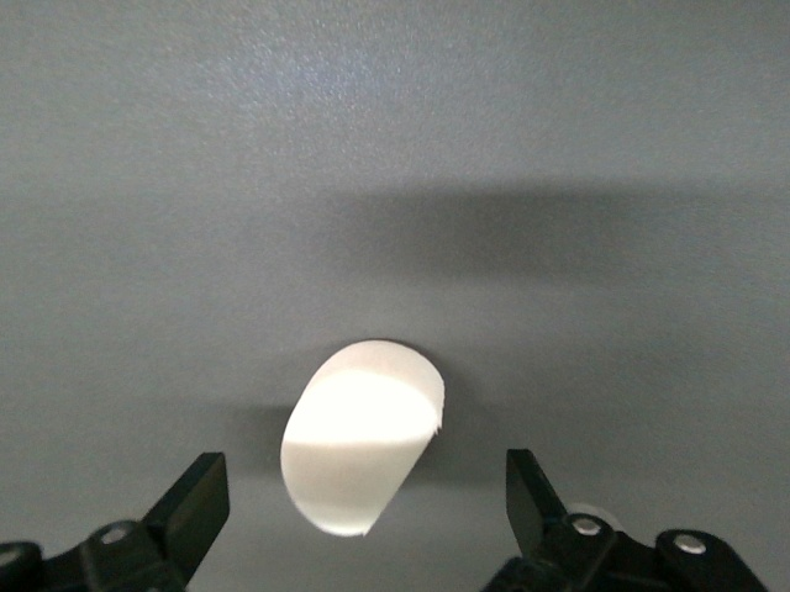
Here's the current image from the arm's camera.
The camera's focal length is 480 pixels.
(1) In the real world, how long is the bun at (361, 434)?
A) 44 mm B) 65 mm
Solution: B)
